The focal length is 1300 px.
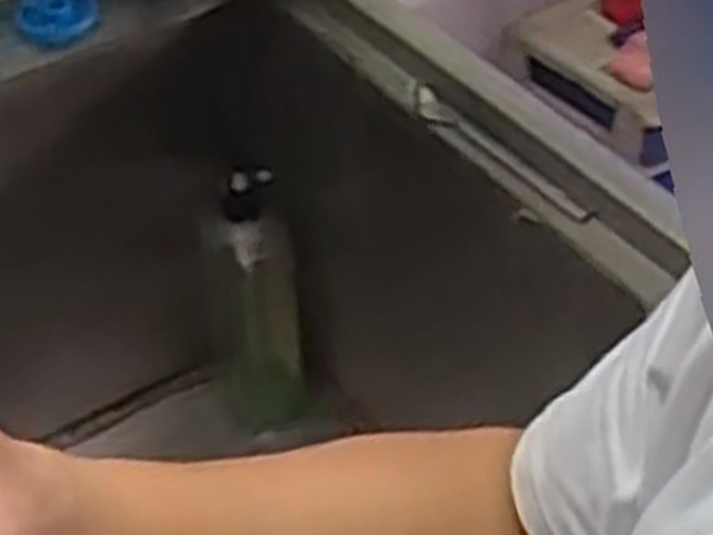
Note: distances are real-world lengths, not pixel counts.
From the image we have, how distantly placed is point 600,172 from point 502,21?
0.28m

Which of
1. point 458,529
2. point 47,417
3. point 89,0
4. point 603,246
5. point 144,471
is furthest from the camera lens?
point 47,417

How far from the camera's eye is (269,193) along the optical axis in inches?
39.20

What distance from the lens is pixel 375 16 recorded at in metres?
0.93

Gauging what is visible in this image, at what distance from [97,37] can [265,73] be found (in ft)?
0.42

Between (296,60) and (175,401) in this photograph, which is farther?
(175,401)

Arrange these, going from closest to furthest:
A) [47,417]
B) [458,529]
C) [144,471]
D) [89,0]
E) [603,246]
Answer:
[144,471] → [458,529] → [603,246] → [89,0] → [47,417]

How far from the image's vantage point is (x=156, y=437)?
117.3 centimetres

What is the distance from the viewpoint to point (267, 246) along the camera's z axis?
1.02 meters

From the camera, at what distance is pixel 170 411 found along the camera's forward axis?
3.839 ft

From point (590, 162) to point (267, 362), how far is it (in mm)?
478

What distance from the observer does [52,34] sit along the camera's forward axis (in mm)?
932

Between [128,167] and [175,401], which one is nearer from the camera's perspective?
[128,167]

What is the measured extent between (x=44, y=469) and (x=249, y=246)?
662 millimetres

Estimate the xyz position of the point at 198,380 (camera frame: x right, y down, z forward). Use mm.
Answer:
(-143, 102, 1168)

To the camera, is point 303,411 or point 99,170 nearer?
point 99,170

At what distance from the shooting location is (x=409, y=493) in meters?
0.44

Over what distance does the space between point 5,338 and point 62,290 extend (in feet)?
0.20

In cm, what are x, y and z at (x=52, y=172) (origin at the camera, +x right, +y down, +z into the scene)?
(-23.1, -7.2, 97.1)

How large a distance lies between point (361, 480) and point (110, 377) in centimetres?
71.4

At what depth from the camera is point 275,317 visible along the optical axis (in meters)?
1.08

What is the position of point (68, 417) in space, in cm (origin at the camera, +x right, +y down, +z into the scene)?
(-25.1, 13.2, 112.3)

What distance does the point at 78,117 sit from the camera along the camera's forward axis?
95.6 centimetres
